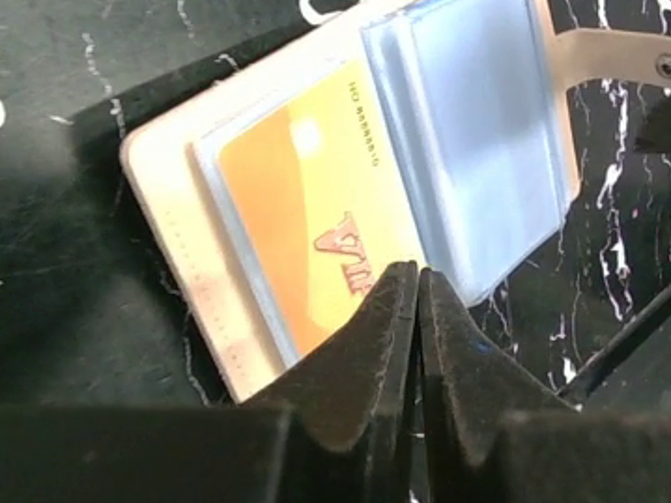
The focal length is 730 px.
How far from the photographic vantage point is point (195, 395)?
7.61 inches

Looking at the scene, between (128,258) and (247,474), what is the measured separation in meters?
0.15

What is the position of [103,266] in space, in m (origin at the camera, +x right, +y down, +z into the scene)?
(-0.051, 0.003, 0.170)

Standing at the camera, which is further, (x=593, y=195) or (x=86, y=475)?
(x=593, y=195)

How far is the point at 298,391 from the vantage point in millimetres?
85

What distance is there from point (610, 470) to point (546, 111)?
0.747 feet

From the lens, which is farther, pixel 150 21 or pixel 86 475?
pixel 150 21

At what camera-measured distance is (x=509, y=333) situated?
27.4cm

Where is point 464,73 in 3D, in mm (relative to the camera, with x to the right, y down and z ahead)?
(39, -53, 214)

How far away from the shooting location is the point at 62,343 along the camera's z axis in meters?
0.17

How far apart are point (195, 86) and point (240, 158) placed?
0.02 meters

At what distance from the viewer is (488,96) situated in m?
0.22

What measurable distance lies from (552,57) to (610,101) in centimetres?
5.6

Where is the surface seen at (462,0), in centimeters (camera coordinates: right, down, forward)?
(3.7, -7.4, 20.8)

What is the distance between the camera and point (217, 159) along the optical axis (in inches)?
6.60

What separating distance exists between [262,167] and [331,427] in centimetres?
11.1

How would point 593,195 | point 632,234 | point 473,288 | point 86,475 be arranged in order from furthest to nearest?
point 632,234 > point 593,195 > point 473,288 > point 86,475

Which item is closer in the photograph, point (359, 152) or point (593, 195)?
point (359, 152)

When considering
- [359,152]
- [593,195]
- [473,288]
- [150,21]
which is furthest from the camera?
[593,195]

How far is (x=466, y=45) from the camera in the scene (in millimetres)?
212

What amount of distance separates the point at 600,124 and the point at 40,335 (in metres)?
0.22

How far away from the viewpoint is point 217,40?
174 millimetres

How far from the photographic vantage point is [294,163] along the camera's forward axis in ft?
0.60
